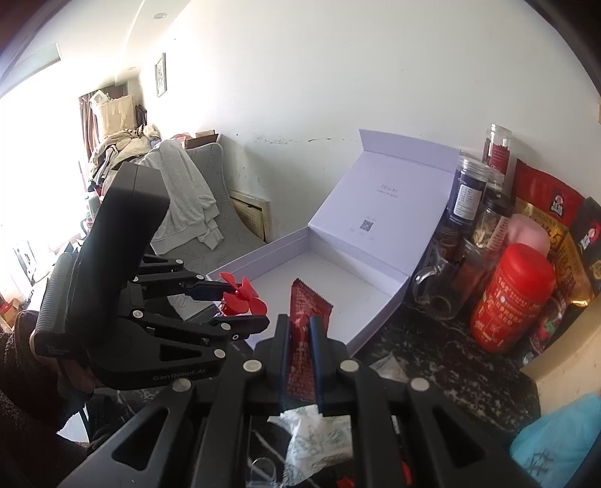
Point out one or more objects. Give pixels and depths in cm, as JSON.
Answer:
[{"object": "white wall", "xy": [338, 75], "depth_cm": 47.9}]

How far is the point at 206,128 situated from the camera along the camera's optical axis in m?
1.06

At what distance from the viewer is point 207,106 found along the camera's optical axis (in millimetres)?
957

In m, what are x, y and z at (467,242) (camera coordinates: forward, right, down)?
(0.304, 0.274, -0.028)

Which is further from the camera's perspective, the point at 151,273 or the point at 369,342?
the point at 369,342

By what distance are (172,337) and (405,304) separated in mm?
342

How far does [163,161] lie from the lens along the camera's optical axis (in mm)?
731

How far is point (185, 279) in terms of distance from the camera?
178 millimetres

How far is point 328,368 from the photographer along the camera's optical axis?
0.251 feet

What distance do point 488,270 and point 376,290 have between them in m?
0.20

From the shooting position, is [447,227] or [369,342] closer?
[369,342]

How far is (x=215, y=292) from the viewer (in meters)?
0.19

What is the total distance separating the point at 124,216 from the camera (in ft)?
0.23

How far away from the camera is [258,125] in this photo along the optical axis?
783 mm

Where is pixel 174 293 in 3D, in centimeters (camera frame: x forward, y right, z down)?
(17.5, -10.5, 2.9)

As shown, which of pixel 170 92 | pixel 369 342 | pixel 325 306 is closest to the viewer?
pixel 325 306

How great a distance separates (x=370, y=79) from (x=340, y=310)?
1.800 ft

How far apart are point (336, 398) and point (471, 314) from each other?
369 millimetres
